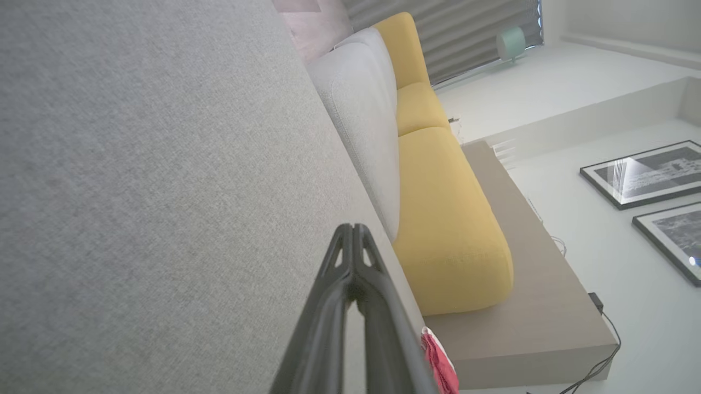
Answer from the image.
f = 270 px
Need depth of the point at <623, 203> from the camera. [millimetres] 1360 mm
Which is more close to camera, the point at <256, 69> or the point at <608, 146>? the point at <256, 69>
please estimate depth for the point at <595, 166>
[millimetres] 1638 mm
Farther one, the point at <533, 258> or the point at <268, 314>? the point at <533, 258>
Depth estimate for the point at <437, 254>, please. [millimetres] 875 mm
